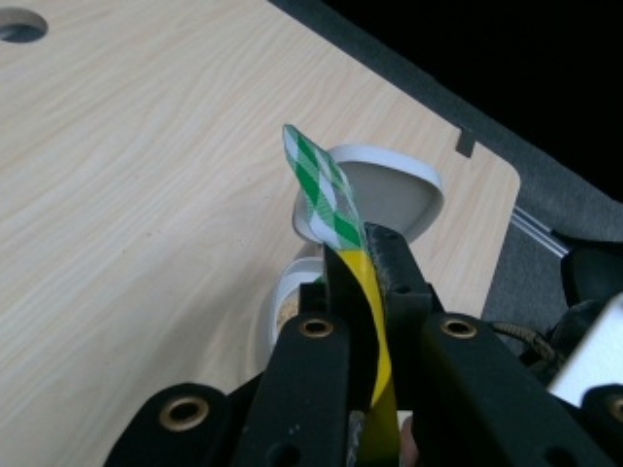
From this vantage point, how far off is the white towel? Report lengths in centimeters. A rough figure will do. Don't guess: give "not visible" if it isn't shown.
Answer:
not visible
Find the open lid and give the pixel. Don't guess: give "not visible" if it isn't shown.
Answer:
(392, 189)
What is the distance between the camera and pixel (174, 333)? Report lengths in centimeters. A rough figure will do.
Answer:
31
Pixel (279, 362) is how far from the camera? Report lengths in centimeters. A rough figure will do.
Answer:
6
